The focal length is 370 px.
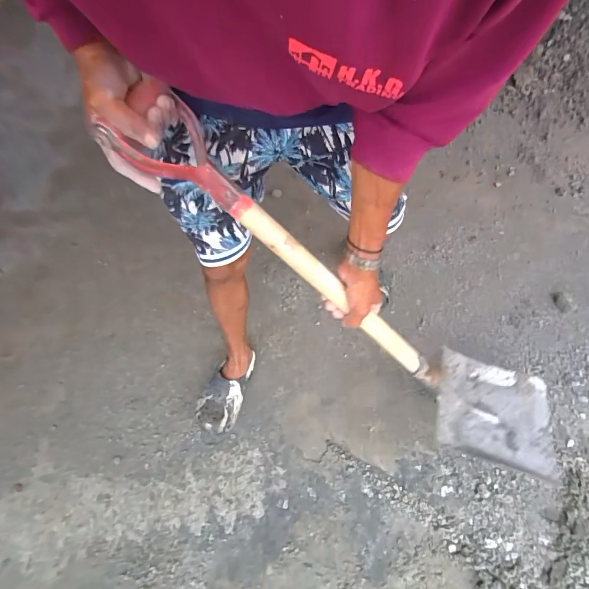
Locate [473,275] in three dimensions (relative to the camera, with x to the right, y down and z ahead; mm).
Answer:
(579, -62, 1143)

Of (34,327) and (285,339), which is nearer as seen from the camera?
(285,339)

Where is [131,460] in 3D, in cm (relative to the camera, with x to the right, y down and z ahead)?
(-45.0, 46.4, 106.2)

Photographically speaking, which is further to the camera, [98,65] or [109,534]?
[109,534]

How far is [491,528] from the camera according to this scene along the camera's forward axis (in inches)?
35.08

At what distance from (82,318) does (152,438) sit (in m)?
0.49

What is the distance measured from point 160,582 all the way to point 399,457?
67.4 cm

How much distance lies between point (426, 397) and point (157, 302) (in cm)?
90.6

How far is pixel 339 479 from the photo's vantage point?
96.9cm

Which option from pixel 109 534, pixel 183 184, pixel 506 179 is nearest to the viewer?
pixel 183 184

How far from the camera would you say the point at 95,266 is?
137.9 centimetres

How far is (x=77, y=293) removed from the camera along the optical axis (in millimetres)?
1330

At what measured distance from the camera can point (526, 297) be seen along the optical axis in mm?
1101

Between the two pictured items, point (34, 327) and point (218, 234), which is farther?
point (34, 327)

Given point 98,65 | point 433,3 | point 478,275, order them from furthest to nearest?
point 478,275
point 98,65
point 433,3

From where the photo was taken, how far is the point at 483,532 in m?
0.89

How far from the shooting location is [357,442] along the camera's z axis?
39.33 inches

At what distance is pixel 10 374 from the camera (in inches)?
48.00

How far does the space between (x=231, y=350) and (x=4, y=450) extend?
753 mm

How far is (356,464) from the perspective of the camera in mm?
975

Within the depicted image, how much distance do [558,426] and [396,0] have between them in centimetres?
115.0

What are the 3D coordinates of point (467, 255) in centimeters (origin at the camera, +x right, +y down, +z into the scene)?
(57.6, -13.0, 117.6)

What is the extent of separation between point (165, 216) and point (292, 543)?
1.13 meters
